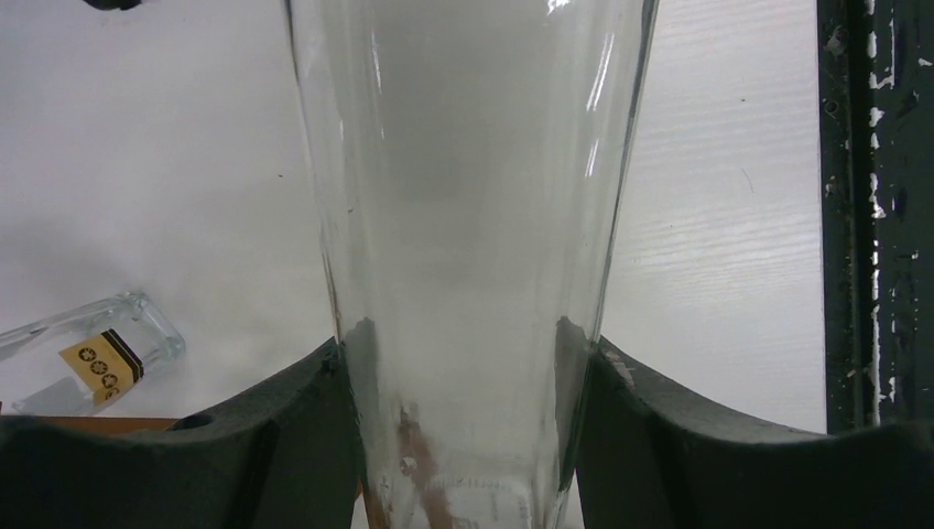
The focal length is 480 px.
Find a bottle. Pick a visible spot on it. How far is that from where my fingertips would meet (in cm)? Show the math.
Where the fingertips would meet: at (468, 325), depth ≈ 14.9 cm
Bottle: at (79, 355), depth ≈ 28.9 cm
Forward = object depth - fingertip depth = 28.9 - 14.9 = 14.0 cm
Right of the fingertips ≈ -24.0 cm
Down from the fingertips ≈ 3.6 cm
Straight-line distance = sqrt(forward^2 + right^2 + down^2) = sqrt(14.0^2 + (-24.0)^2 + 3.6^2) = 28.0 cm
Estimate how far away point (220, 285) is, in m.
0.34
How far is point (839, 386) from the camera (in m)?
0.28
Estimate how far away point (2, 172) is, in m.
0.35
